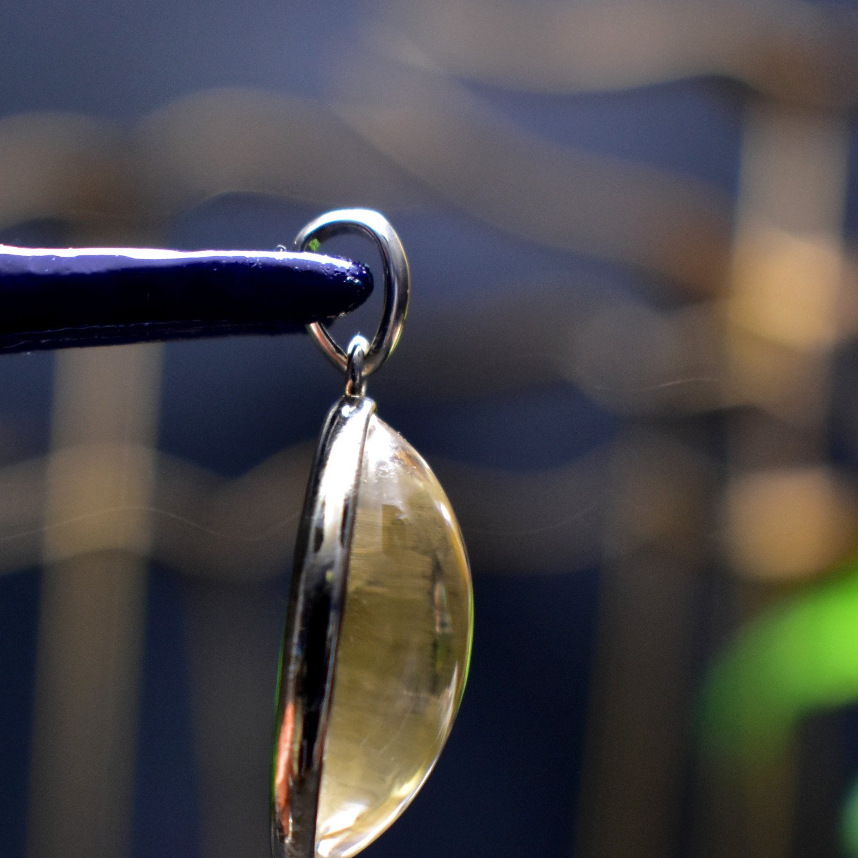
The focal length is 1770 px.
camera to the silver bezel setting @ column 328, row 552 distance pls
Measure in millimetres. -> 78mm
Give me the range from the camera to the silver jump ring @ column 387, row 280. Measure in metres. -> 0.082m
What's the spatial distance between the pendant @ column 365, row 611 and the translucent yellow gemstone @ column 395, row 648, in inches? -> 0.1in
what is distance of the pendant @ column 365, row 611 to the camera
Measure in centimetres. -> 8.2cm
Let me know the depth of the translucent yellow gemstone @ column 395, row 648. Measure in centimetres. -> 8.3cm
